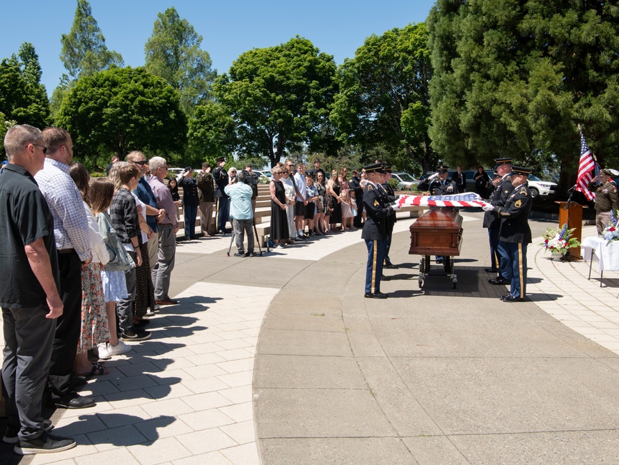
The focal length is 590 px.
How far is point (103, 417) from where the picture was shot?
14.3ft

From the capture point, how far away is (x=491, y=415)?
15.1 ft

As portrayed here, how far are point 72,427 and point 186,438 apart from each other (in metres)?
0.85

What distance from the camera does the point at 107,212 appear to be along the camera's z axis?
5.87 m

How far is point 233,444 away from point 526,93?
18685 mm

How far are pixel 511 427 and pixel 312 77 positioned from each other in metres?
49.0

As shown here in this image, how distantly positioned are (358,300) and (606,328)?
10.6 feet

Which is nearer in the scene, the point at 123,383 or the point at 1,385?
the point at 1,385

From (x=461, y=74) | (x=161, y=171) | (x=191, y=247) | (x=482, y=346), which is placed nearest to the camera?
(x=482, y=346)

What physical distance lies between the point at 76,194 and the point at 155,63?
204 ft

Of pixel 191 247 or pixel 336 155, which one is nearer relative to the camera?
pixel 191 247

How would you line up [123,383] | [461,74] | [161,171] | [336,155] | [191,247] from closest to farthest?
[123,383] → [161,171] → [191,247] → [461,74] → [336,155]

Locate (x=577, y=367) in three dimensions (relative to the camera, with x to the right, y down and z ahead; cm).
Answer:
(262, 131, 578)

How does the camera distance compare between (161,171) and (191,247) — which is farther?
(191,247)

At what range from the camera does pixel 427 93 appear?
39214 millimetres

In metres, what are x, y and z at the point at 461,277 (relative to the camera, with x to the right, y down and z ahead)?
(2.72, 0.79, 10.51)

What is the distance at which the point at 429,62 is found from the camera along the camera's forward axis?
3802 centimetres

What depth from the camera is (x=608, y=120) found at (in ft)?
61.7

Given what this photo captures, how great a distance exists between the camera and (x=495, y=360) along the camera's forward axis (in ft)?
19.5

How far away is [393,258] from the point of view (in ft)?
42.0

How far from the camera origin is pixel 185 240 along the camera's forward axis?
14.6m

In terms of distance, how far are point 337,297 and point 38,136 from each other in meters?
5.83

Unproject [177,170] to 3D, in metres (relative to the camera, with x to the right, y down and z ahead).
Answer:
(-6.69, -3.15, 29.68)
